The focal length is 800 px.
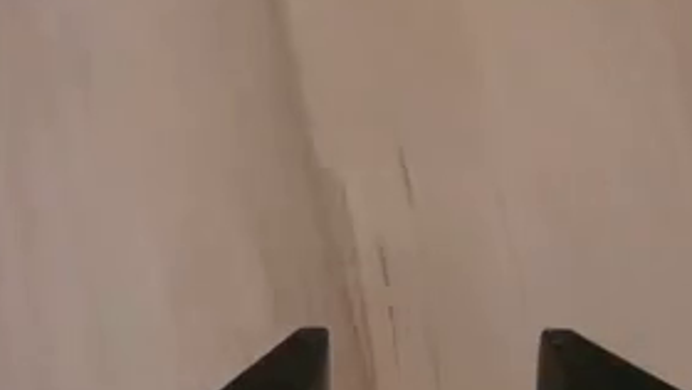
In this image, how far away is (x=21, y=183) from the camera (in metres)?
0.211

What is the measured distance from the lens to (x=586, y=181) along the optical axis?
19.7cm

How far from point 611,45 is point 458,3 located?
0.040 m

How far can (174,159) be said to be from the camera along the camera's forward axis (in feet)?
0.683

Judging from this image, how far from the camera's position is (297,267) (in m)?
0.201

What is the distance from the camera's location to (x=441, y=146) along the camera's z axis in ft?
0.662

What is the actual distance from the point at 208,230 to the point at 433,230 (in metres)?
0.057

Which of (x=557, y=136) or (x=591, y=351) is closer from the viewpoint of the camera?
(x=591, y=351)

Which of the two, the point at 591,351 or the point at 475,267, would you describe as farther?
the point at 475,267

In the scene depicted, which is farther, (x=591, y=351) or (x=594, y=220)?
(x=594, y=220)

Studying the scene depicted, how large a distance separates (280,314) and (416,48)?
0.076m

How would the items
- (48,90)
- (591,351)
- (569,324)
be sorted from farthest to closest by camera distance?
1. (48,90)
2. (569,324)
3. (591,351)

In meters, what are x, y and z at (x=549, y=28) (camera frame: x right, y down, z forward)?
(0.052, -0.042, 0.203)

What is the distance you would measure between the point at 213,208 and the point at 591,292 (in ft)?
0.316

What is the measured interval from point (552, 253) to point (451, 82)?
50mm

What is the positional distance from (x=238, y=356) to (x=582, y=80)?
0.110 metres

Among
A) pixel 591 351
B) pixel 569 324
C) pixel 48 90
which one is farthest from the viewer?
pixel 48 90

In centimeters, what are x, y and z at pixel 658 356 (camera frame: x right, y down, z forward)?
(7.5, 3.9, 18.9)

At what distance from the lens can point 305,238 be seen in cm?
20.2

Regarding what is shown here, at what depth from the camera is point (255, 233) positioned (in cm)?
20.3

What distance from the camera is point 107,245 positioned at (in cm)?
20.7

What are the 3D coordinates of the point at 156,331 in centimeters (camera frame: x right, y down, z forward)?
(-4.7, 3.5, 20.2)

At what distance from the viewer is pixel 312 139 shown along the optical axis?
0.205m
